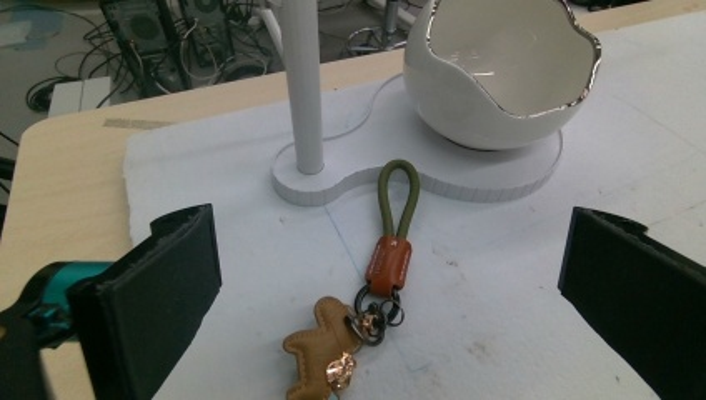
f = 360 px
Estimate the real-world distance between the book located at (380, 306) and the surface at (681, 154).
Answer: no book in view
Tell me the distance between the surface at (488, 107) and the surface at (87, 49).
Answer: roughly 2.038 metres
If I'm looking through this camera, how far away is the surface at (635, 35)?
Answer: roughly 0.475 metres
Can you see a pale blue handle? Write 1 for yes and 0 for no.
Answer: 0
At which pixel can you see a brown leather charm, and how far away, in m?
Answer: (322, 354), 0.184 metres
